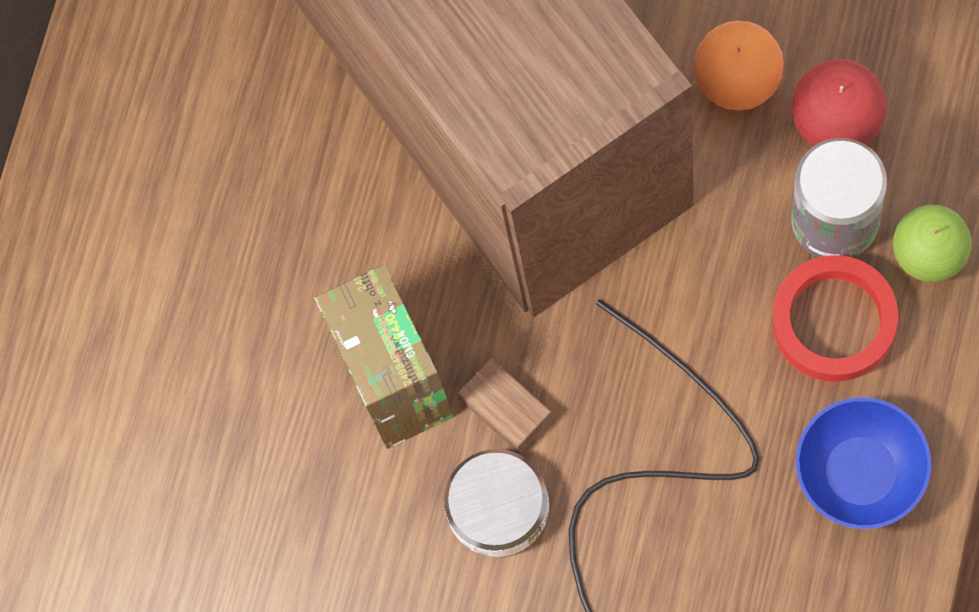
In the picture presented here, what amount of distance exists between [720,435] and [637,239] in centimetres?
18.1

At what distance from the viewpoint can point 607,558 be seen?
2.318 metres

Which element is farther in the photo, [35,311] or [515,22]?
[35,311]

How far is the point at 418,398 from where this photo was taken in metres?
2.260

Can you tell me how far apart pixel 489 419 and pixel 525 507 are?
0.271 ft

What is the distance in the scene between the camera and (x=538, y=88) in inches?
83.52

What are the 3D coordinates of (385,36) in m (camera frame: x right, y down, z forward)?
(-0.079, -0.205, 2.142)

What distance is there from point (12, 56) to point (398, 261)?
0.374 meters

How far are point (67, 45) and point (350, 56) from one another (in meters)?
0.286

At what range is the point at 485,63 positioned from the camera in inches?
83.87

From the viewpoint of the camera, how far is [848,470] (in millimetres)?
2319

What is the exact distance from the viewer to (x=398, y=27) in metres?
2.143

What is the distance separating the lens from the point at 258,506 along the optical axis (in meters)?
2.352

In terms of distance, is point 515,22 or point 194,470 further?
point 194,470

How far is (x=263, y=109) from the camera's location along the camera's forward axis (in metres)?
2.448

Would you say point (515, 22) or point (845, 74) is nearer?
point (515, 22)

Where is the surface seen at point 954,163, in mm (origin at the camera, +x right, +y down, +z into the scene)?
(395, -121, 2388)
